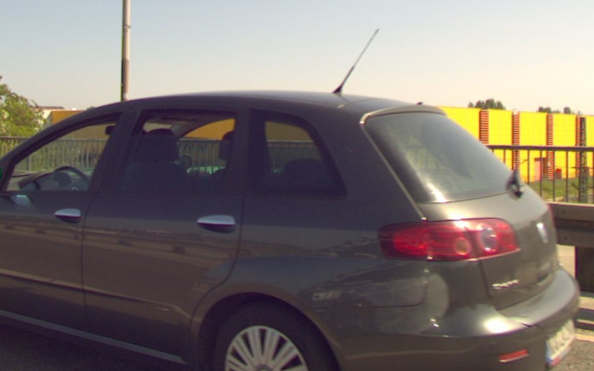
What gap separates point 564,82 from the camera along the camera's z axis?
275cm

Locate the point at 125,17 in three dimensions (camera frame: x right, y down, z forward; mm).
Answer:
(-3102, -2955, 12197)

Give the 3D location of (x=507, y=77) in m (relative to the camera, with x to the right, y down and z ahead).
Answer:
(0.90, -0.46, 3.17)

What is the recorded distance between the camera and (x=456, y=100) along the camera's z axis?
9.42 ft

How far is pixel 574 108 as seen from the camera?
8.50 feet

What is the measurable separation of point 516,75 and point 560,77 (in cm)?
16

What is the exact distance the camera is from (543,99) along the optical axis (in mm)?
2723

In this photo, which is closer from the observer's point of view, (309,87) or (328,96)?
(328,96)

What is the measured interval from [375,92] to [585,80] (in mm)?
791

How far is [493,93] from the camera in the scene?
2796mm

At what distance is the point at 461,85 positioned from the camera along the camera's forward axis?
289 centimetres

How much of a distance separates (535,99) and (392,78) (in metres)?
0.66

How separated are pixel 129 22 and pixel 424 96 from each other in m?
10.2

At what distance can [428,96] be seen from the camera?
289cm

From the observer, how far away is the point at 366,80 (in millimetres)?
3275

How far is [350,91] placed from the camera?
308cm

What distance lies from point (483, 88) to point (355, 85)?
55cm

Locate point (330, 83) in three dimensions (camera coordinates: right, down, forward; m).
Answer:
(0.14, -0.44, 3.12)

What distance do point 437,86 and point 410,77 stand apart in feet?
1.67
